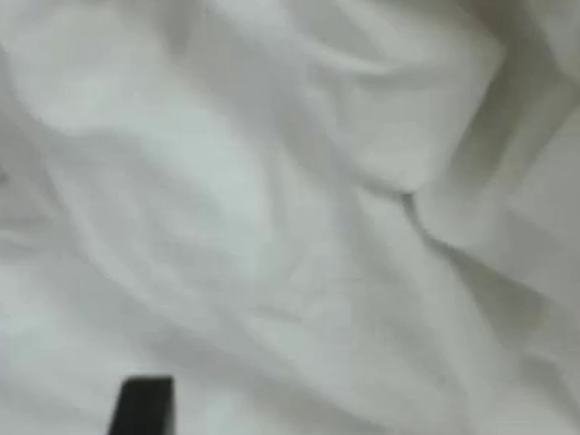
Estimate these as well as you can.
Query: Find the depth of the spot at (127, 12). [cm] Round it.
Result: The depth is 27 cm.
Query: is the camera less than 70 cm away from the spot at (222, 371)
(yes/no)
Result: yes
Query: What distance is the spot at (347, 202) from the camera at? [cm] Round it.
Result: 28 cm.
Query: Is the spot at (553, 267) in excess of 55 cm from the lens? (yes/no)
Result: no
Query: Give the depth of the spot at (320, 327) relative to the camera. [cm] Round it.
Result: 30 cm.
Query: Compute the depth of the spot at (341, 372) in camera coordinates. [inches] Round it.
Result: Roughly 12 in from the viewpoint.
